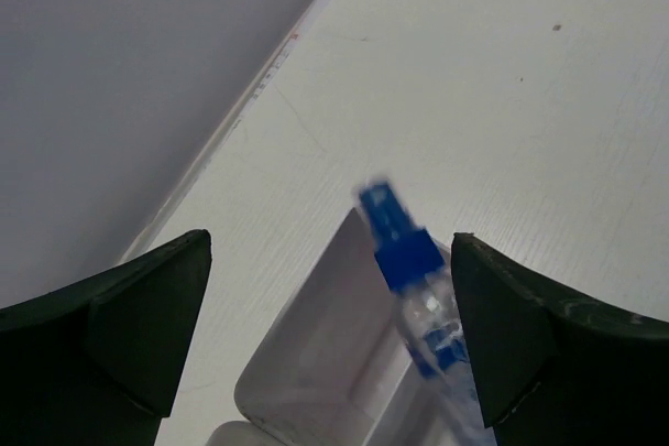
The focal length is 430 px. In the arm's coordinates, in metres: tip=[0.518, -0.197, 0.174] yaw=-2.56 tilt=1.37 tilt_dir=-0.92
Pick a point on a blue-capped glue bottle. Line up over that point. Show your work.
Blue-capped glue bottle: pixel (409, 258)
Where the gripper would land: (410, 325)
Offset right in the picture ≈ 0.023 m
Offset up in the picture ≈ -0.001 m
Picture right, in the arm's axes = (cos(yaw), sin(yaw)) = (cos(-2.56), sin(-2.56)) = (-0.836, -0.549)
Picture up, in the arm's axes = (-sin(yaw), cos(yaw)) = (0.549, -0.836)
Move = offset right × picture right + offset up × picture up = 0.023 × (-0.836, -0.549) + (-0.001) × (0.549, -0.836) = (-0.020, -0.012) m
New position = tip + move = (0.518, -0.197) + (-0.020, -0.012) = (0.498, -0.209) m
Length of the move = √((-0.020)² + (-0.012)²) = 0.023 m
Lined up already (within 0.02 m)? 0.023 ≥ 0.02, so no
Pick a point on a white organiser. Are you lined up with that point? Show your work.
White organiser: pixel (331, 384)
Where the gripper would land: (410, 325)
Offset right in the picture ≈ -0.040 m
Offset up in the picture ≈ -0.039 m
Picture right, in the arm's axes = (cos(yaw), sin(yaw)) = (cos(-2.56), sin(-2.56)) = (-0.836, -0.549)
Picture up, in the arm's axes = (-sin(yaw), cos(yaw)) = (0.549, -0.836)
Move = offset right × picture right + offset up × picture up = -0.040 × (-0.836, -0.549) + (-0.039) × (0.549, -0.836) = (0.012, 0.055) m
New position = tip + move = (0.518, -0.197) + (0.012, 0.055) = (0.530, -0.142) m
Length of the move = √(0.012² + 0.055²) = 0.056 m
Lined up (within 0.02 m)? 0.056 ≥ 0.02, so no
